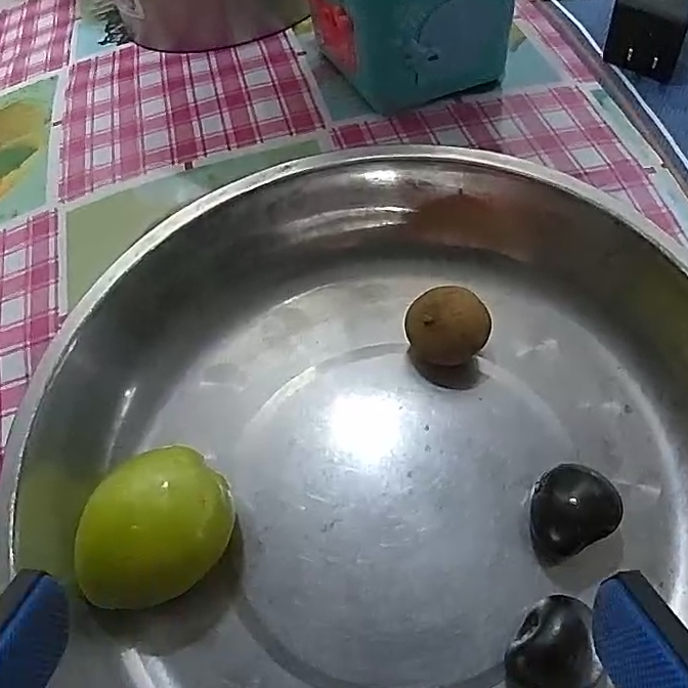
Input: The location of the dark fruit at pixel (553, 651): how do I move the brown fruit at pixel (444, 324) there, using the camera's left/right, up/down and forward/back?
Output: 2.2 cm right / 8.6 cm down / 4.0 cm back
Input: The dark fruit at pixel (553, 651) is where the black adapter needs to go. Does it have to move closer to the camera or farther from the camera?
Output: closer
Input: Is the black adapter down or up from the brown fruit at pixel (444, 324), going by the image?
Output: up
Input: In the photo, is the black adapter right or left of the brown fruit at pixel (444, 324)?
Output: right
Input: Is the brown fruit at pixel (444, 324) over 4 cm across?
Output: no
